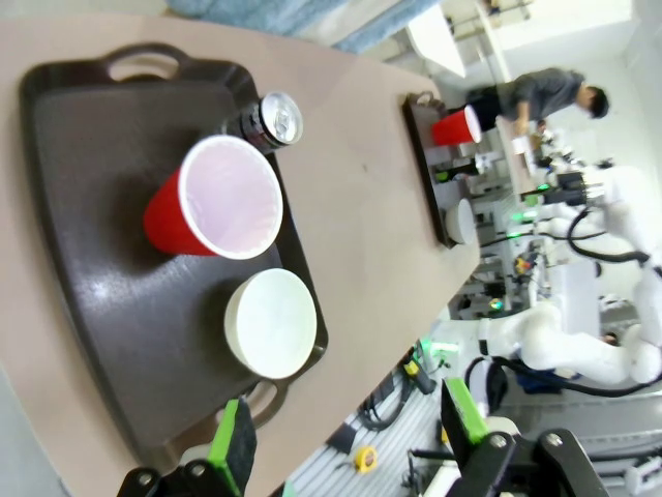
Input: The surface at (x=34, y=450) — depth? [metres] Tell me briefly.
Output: Looks like 0.23 metres.
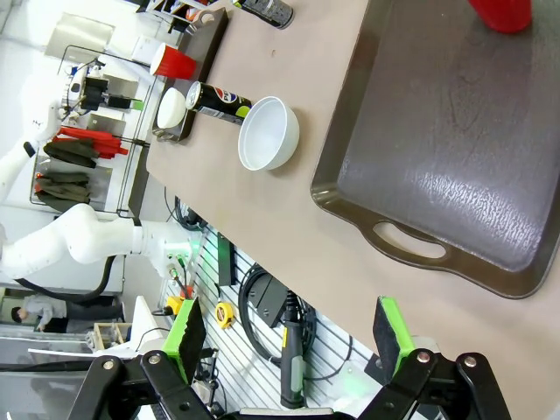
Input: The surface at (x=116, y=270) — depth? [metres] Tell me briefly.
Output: Looks like 4.04 metres.
